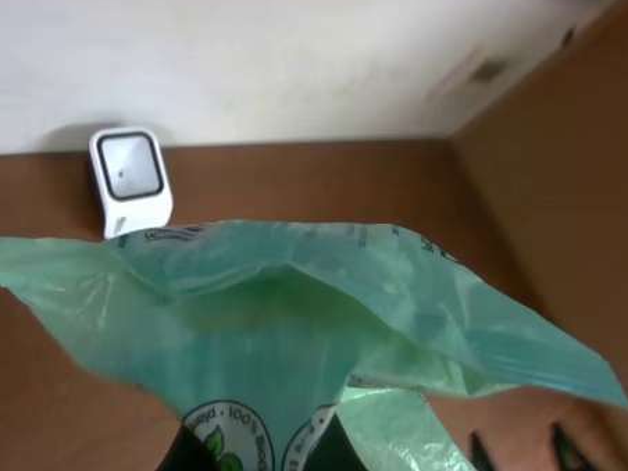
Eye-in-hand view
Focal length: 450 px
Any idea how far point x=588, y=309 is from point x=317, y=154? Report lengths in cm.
approx. 61.4 cm

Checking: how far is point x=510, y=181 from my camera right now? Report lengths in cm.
approx. 104.1 cm

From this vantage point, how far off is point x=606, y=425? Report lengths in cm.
approx. 92.4 cm

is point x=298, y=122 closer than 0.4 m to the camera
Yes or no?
no

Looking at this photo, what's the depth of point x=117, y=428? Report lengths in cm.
approx. 47.8 cm

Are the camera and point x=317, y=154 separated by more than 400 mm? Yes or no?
yes

